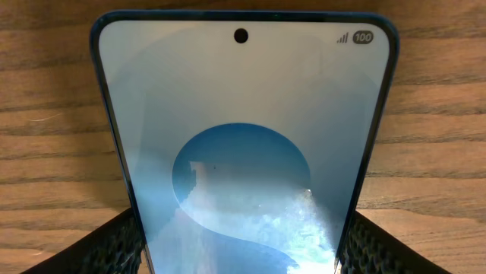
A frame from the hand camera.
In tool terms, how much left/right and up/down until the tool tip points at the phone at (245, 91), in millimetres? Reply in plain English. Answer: The lateral and vertical move bringing the gripper in line with the phone is 1 mm right and 54 mm up.
